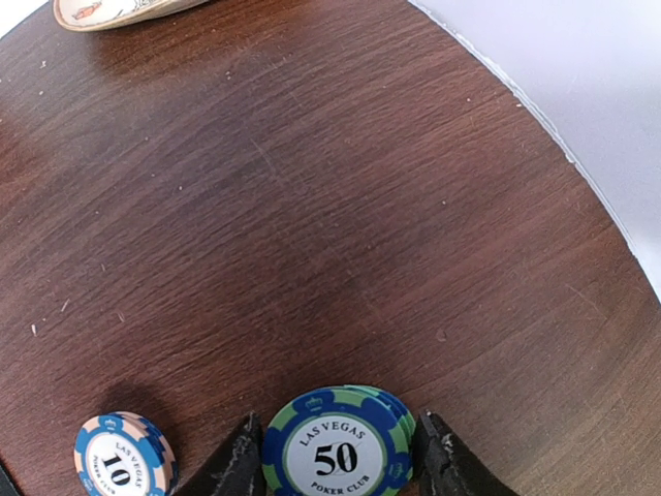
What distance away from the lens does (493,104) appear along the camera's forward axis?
14.2cm

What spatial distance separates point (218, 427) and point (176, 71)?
0.163 metres

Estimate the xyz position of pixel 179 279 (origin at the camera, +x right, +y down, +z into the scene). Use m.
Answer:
(-0.057, 0.012, 0.120)

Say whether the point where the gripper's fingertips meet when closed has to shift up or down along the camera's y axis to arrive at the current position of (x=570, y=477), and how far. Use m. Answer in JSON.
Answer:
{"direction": "down", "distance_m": 0.036}

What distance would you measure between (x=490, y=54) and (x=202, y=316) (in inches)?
9.62

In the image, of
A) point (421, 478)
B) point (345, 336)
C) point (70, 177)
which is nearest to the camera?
point (421, 478)

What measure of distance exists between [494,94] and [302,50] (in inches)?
3.75

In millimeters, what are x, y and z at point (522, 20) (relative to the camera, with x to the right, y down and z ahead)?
(117, -141, 166)

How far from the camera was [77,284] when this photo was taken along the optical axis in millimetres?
119

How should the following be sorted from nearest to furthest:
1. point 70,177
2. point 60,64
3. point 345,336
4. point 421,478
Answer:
point 421,478
point 345,336
point 70,177
point 60,64

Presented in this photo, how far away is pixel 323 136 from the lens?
137mm

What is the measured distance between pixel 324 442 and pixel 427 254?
0.072 meters

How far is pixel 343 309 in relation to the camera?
4.57 inches

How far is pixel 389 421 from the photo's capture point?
83 mm

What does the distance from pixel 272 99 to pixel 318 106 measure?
2.1 centimetres

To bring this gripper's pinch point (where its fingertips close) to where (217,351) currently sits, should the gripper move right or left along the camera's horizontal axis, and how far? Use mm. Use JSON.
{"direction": "left", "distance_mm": 42}

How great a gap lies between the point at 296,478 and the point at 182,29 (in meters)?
0.220

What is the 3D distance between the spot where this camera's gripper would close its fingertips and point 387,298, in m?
0.047

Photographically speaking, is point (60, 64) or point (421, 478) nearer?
point (421, 478)

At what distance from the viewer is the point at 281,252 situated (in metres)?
0.122

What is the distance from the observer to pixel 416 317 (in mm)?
115

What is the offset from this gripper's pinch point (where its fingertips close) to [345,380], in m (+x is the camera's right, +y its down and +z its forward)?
(0.002, -0.010, 0.017)

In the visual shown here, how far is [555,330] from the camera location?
112mm

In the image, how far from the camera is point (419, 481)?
87mm

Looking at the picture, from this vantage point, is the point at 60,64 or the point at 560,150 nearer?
the point at 560,150

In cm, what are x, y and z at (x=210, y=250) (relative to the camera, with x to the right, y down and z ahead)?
(-4.6, 0.2, 12.3)

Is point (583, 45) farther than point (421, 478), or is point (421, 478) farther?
point (583, 45)
